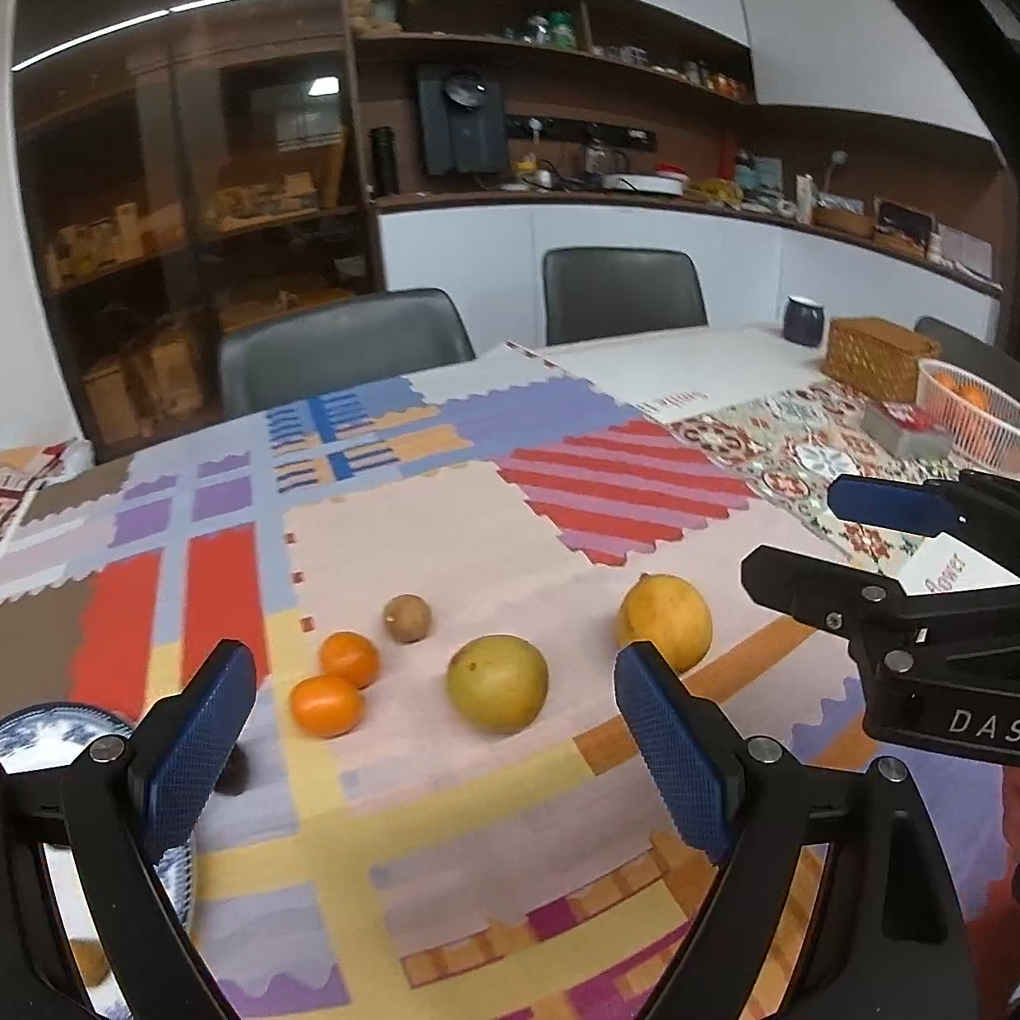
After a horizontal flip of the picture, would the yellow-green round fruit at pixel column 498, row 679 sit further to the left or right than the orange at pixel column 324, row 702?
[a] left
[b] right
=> [a] left
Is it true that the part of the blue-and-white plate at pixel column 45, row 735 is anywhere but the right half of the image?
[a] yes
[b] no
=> [a] yes
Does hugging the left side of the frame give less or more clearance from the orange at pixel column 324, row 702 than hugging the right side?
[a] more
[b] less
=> [b] less
